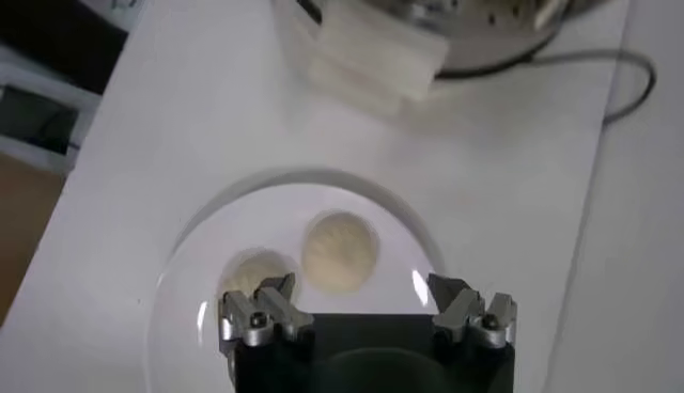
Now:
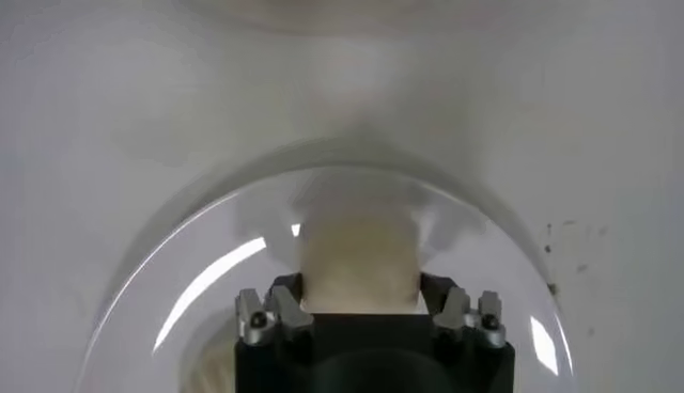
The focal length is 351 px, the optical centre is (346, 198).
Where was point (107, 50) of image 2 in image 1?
[231, 75]
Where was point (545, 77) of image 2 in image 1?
[499, 151]
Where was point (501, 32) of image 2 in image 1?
[477, 117]
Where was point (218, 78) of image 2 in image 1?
[294, 106]
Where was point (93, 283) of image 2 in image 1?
[187, 215]
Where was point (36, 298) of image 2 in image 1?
[152, 216]
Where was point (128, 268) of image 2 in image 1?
[211, 210]
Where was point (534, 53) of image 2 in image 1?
[496, 135]
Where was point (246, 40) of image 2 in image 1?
[316, 87]
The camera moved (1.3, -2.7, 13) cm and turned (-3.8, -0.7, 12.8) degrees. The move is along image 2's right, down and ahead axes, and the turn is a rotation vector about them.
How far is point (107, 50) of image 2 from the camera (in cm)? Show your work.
Match in image 1: (231, 75)
Lens distortion: small
Without the rotation = (231, 75) rotated by (3.8, 0.7, -12.8) degrees = (206, 78)
Shift in x = 206 - 107 = 99 px
Pixels from centre = 206 - 346 = -140 px
Depth = (focal length * move right - pixels from centre * move ahead) / shift = (351 * 1.3 - (-140) * 13) / 99 = (456.3 - (-1820)) / 99 = 2276.3 / 99 = 23.0 cm
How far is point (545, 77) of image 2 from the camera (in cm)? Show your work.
Match in image 1: (499, 151)
Lens distortion: small
Without the rotation = (499, 151) rotated by (3.8, 0.7, -12.8) degrees = (489, 93)
Shift in x = 489 - 545 = -56 px
Pixels from centre = 489 - 346 = 143 px
Depth = (focal length * move right - pixels from centre * move ahead) / shift = (351 * 1.3 - 143 * 13) / (-56) = (456.3 - 1859) / (-56) = -1402.7 / (-56) = 25.0 cm
